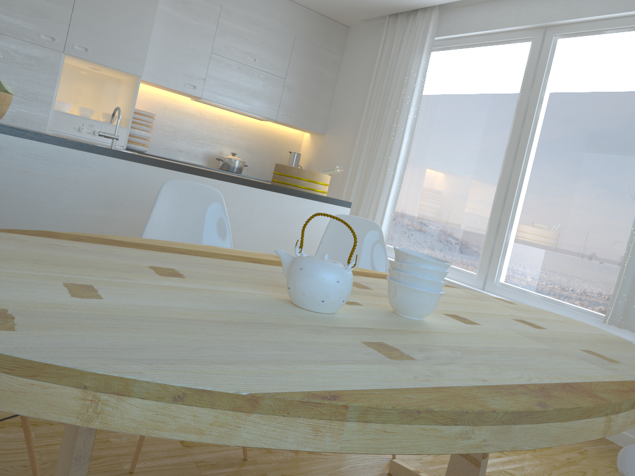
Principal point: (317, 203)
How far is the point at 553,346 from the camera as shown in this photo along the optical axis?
1.42 m

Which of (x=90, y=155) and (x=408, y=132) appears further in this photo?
(x=408, y=132)

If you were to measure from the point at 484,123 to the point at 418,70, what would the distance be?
81 cm

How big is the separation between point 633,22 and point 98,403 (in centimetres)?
376

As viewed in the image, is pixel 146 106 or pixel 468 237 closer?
pixel 468 237

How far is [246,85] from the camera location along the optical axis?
519 centimetres

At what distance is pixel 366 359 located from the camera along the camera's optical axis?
0.92 meters

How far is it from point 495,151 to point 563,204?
69cm

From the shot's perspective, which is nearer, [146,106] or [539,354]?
[539,354]

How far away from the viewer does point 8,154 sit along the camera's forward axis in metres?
2.43

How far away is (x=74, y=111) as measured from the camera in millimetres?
4743

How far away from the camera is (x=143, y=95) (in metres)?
5.06

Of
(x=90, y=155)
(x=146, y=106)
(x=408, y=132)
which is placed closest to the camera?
(x=90, y=155)

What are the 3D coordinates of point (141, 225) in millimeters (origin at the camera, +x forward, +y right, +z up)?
(2812, -901, -112)

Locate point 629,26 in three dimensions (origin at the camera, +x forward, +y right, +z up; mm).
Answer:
(3405, 1933, 1095)

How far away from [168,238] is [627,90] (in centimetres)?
289

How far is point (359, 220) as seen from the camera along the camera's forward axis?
8.57 ft

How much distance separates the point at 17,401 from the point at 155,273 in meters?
0.58

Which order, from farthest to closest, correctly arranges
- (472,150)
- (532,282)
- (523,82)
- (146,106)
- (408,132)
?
(146,106) > (408,132) > (472,150) > (523,82) > (532,282)

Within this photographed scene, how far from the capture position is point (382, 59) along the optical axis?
5104mm

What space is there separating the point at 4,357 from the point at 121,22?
418cm

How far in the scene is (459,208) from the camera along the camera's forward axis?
427 centimetres

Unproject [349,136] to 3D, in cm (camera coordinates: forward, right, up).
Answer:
(541, 31, 66)
